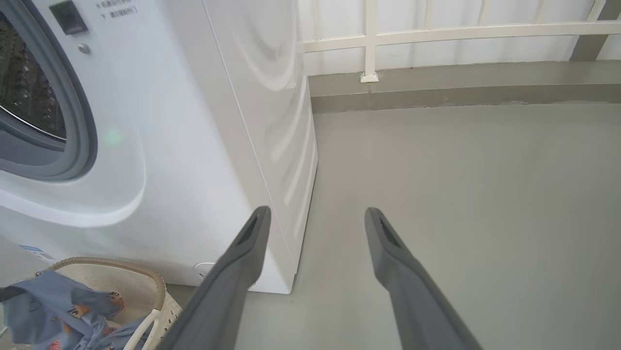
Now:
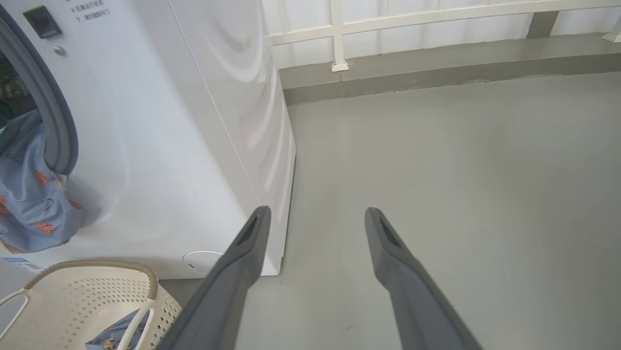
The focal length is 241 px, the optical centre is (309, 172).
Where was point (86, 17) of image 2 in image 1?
[112, 14]
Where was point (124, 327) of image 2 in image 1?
[126, 335]
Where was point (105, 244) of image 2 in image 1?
[117, 244]
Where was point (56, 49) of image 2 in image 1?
[80, 47]
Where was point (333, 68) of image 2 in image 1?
[362, 78]
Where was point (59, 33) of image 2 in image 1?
[84, 30]
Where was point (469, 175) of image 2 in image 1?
[504, 205]
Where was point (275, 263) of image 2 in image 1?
[287, 280]
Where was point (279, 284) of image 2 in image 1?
[289, 302]
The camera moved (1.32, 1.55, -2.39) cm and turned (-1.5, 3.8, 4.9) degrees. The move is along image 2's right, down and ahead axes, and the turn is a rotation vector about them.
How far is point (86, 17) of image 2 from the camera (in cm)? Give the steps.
Same point in image 1: (112, 14)
Lens distortion: too large to triangulate
Estimated depth ≈ 16.0 cm
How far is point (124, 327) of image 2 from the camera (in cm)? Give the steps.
Same point in image 1: (126, 335)
Lens distortion: too large to triangulate
Estimated depth ≈ 32.8 cm
